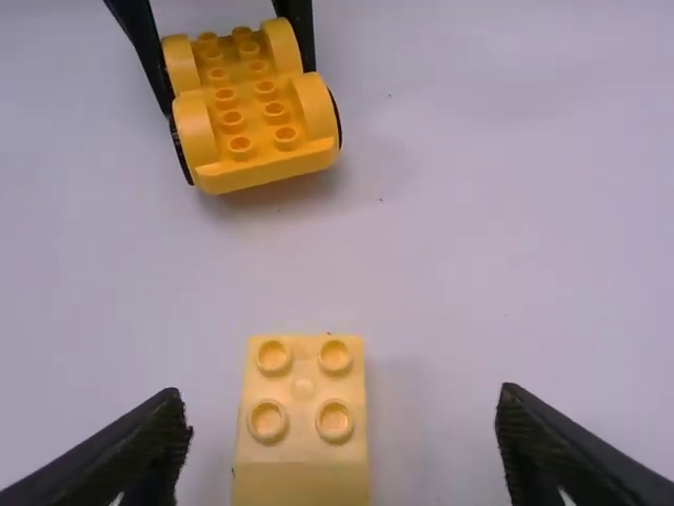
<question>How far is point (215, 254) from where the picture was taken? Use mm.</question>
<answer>155mm</answer>
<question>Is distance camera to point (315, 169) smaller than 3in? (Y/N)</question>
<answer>N</answer>
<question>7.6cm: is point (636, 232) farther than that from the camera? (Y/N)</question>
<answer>Y</answer>
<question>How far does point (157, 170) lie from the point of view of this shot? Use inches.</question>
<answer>7.2in</answer>
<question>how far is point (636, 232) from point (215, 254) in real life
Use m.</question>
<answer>0.164m</answer>
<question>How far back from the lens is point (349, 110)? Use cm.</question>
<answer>20.8cm</answer>
